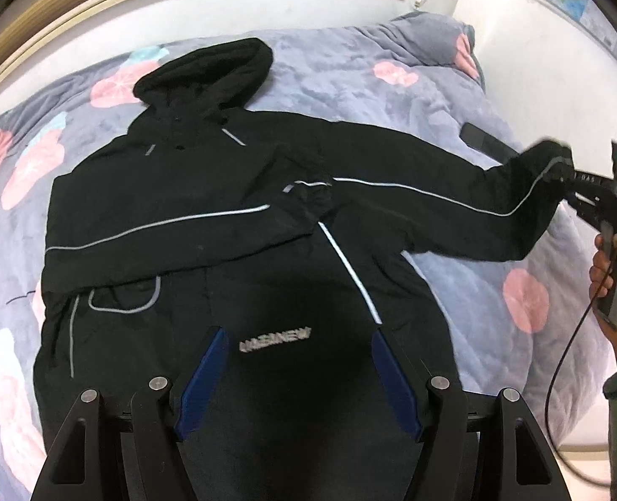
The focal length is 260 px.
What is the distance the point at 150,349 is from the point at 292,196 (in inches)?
9.72

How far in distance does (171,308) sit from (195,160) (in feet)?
0.690

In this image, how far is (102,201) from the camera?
28.6cm

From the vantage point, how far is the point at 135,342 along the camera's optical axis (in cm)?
22.5

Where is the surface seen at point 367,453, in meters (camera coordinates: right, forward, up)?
(0.061, 0.197, -0.202)

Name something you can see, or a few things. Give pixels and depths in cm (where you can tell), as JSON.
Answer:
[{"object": "lavender blanket", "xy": [350, 88], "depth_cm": 46.1}, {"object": "black hooded jacket", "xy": [206, 210], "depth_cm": 30.4}, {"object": "cable", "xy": [553, 378]}]

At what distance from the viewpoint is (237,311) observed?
258 mm

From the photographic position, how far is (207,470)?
0.173m

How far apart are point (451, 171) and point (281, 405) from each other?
41.9cm

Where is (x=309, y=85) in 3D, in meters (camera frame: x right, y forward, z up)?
(0.004, 0.454, 0.336)

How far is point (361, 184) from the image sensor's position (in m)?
0.335

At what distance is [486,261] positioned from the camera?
0.334 metres

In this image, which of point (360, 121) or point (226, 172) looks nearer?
point (226, 172)

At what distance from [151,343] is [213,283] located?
0.098 meters

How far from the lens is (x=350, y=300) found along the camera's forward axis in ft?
0.909

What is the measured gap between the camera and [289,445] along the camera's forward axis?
0.646ft

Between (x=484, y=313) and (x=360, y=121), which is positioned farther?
(x=360, y=121)

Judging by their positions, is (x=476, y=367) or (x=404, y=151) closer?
(x=476, y=367)
